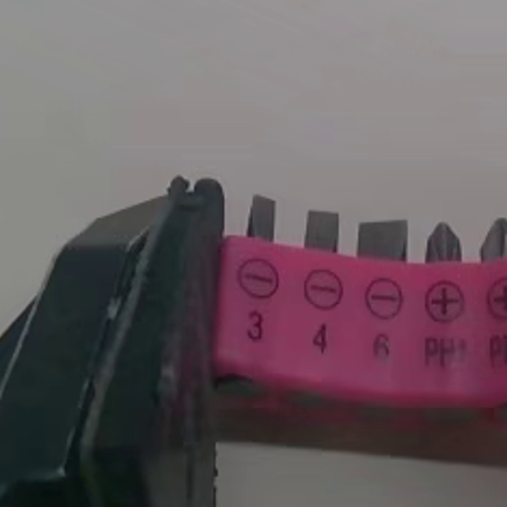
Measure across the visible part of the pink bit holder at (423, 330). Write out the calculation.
Physical span ≈ 1.6 cm
Endpoints: (421, 407), (425, 262)
Apparent span = √((425 − 421)² + (407 − 262)²) = 145 px
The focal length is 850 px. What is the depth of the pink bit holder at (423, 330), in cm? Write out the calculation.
Distance from the camera = focal length × physical span / apparent span = 850 × 1.6 / 145 = 9.4 cm
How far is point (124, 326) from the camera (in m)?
0.07
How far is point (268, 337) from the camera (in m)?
0.09
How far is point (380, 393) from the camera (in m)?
0.09
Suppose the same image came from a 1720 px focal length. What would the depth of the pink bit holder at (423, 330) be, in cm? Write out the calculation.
Distance from the camera = focal length × physical span / apparent span = 1720 × 1.6 / 145 = 19.0 cm
